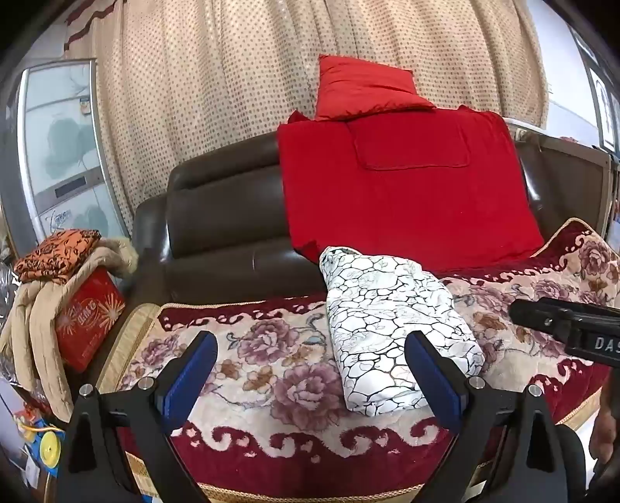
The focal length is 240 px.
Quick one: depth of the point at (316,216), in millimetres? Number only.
656

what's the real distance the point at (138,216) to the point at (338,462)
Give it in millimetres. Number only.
1170

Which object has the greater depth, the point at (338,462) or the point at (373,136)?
point at (373,136)

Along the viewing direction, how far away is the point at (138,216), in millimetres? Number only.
885

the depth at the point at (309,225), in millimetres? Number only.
654

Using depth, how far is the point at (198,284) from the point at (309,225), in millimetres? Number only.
405

